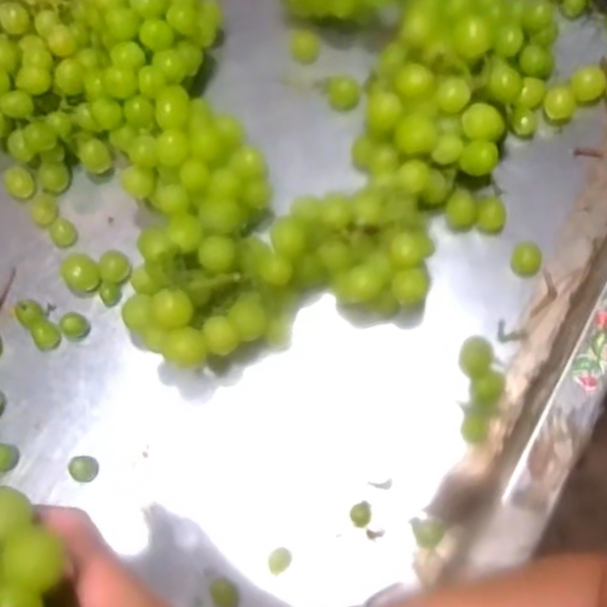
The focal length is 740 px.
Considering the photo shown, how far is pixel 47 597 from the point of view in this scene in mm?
315

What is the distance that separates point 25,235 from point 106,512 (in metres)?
0.25

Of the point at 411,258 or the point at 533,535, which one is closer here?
the point at 533,535

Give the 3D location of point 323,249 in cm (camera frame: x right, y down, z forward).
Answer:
(1.5, -3.8, 55.9)

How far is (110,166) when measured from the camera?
25.83 inches

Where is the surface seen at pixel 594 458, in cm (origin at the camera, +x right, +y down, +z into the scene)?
(53.8, 28.7, 132.4)

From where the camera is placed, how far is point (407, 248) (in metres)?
0.55

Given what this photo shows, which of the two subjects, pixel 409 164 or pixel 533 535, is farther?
pixel 409 164

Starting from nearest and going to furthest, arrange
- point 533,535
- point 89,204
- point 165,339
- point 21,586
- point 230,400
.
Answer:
point 21,586, point 533,535, point 165,339, point 230,400, point 89,204

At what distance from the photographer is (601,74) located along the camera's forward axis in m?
0.65

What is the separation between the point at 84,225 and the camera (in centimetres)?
64.1

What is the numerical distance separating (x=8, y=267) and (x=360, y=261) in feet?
1.00

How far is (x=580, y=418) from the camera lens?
48.2cm

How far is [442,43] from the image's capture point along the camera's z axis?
22.32 inches

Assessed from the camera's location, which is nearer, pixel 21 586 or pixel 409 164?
pixel 21 586

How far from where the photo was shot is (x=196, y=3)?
63.3 centimetres

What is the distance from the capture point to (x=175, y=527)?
0.54 metres

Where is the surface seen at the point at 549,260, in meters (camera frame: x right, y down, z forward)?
(0.201, -0.033, 0.604)

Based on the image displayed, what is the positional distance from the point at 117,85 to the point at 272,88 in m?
0.13

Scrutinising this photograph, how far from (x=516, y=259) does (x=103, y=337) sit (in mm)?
342

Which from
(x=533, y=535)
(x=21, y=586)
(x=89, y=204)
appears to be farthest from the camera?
(x=89, y=204)

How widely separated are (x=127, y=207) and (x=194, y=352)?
0.613 feet

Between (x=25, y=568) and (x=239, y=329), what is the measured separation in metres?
0.26
